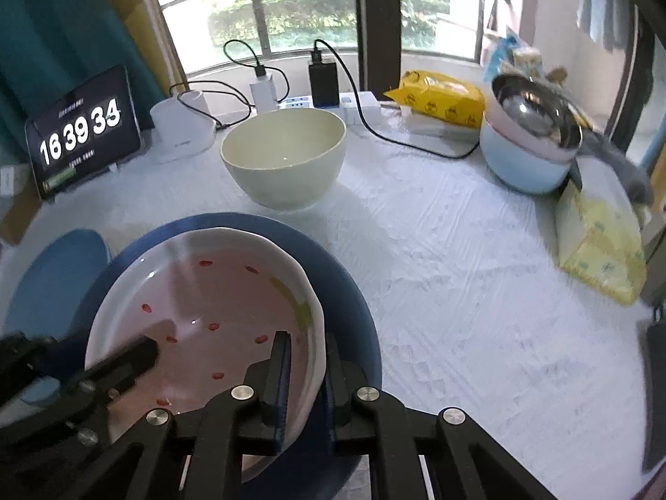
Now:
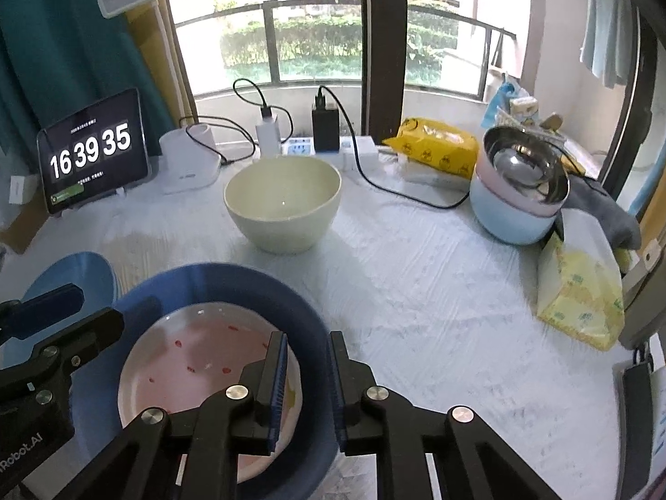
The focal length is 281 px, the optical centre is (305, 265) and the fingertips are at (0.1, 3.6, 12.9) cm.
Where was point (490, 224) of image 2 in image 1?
[504, 172]
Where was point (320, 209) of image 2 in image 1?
[325, 155]
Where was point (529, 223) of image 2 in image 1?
[544, 170]
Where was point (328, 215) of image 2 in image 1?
[333, 165]
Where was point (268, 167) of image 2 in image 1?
[266, 119]
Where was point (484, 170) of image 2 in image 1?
[494, 116]
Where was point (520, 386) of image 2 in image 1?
[550, 341]
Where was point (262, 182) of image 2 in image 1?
[261, 135]
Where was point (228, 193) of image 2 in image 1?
[225, 147]
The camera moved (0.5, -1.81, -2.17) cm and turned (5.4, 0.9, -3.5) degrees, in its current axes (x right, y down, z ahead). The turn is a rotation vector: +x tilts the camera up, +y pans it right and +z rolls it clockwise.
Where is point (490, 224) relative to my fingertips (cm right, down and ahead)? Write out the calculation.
In image 1: (504, 172)
Lens distortion: too large to triangulate
Depth by eye ≈ 26.7 cm
Right of the camera ≈ 21.1 cm
Down from the camera ≈ -4.7 cm
Offset = (right, down, depth) - fingertips = (21.1, -4.7, 26.7) - (0.1, 3.6, 12.9) = (21.0, -8.3, 13.8) cm
Would the fingertips close on that exact spot? no
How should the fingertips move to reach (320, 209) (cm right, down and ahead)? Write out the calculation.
In image 1: (325, 155)
Lens distortion: too large to triangulate
Depth by eye ≈ 24.1 cm
Right of the camera = (x - centre x) × depth / focal length = (320 - 305) × 24.1 / 281 = 1.3 cm
Down from the camera = (y - centre y) × depth / focal length = (209 - 265) × 24.1 / 281 = -4.8 cm
Offset = (right, down, depth) - fingertips = (1.3, -4.8, 24.1) - (0.1, 3.6, 12.9) = (1.2, -8.4, 11.2) cm
Would the fingertips close on that exact spot? no
